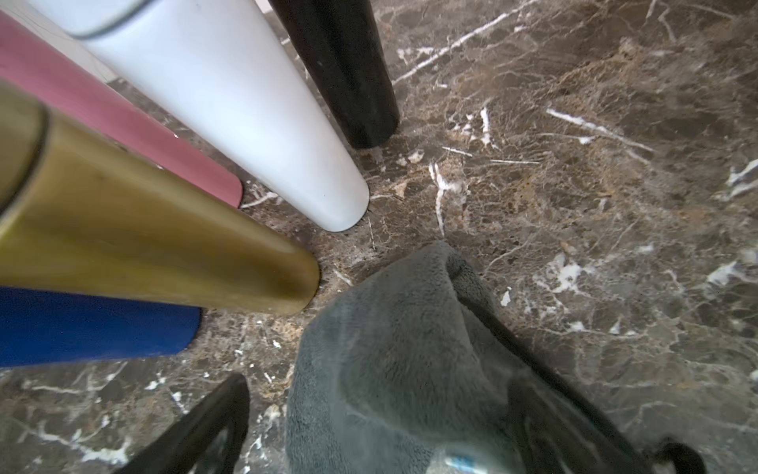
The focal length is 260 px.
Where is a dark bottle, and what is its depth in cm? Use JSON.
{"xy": [333, 32], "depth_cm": 17.9}
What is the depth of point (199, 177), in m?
0.266
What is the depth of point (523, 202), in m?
0.225
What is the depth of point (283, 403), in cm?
22.9
